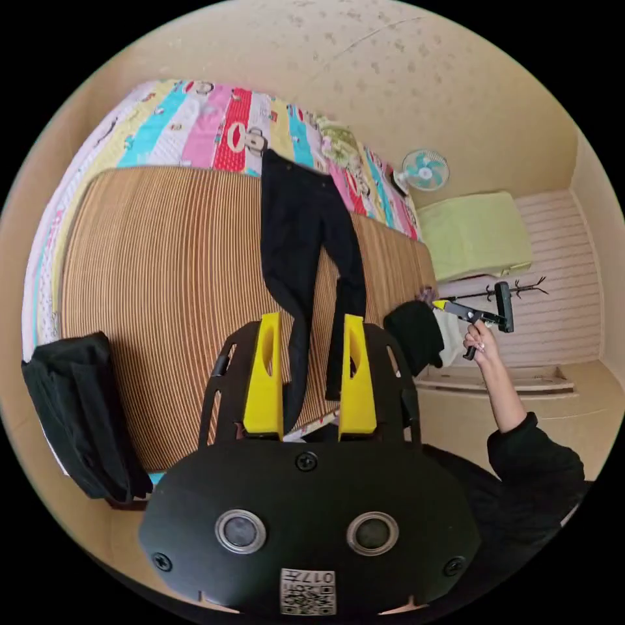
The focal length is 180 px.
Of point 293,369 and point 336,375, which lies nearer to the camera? Point 293,369
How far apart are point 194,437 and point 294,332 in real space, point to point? 45.4 cm
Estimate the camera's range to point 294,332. 58.9 cm
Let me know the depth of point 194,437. 39.2 cm
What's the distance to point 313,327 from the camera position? 65.7 cm
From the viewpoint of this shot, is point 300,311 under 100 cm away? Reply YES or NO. YES
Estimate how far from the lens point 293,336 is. 58.7 cm
